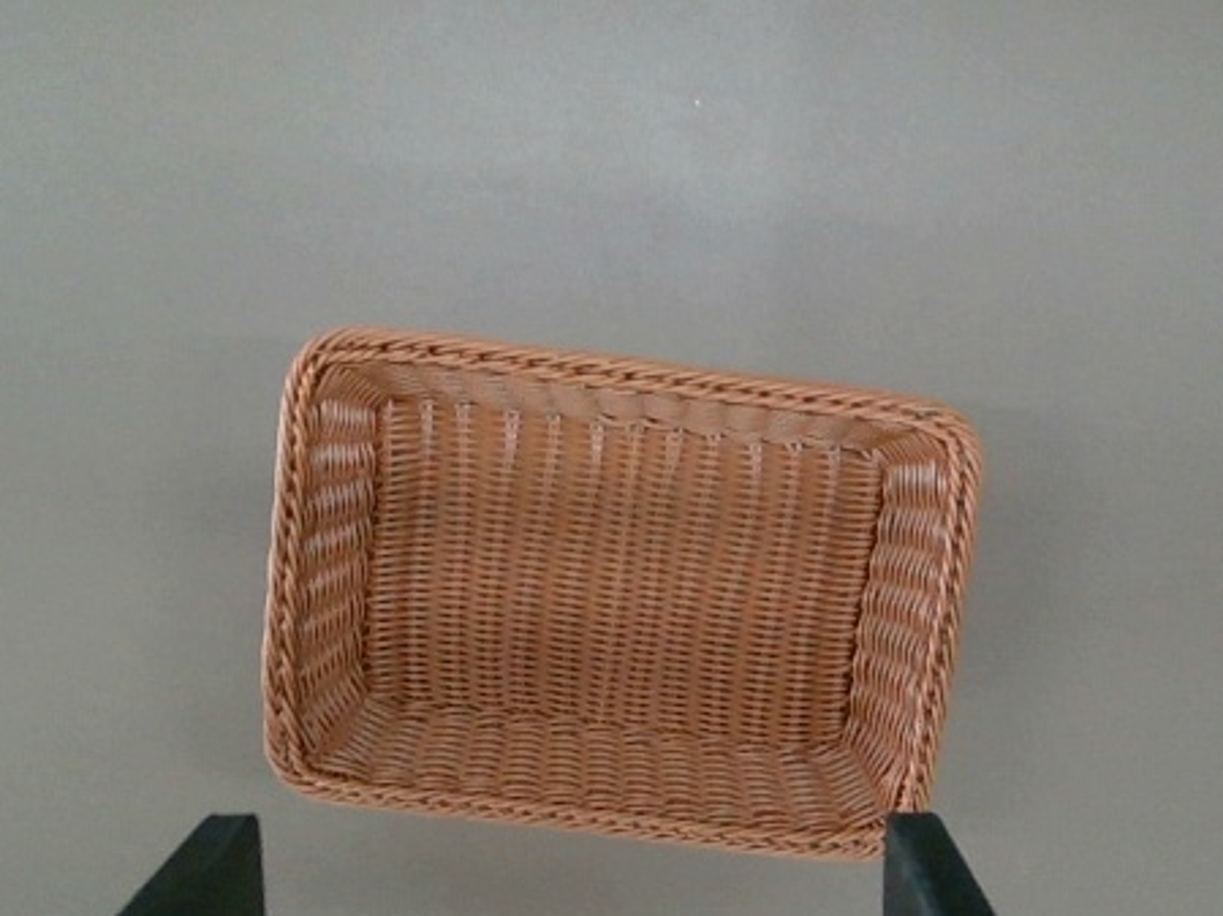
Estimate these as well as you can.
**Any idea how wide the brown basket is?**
about 9.5 in

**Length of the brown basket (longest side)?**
about 13.5 in

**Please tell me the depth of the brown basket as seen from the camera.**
about 23.0 in

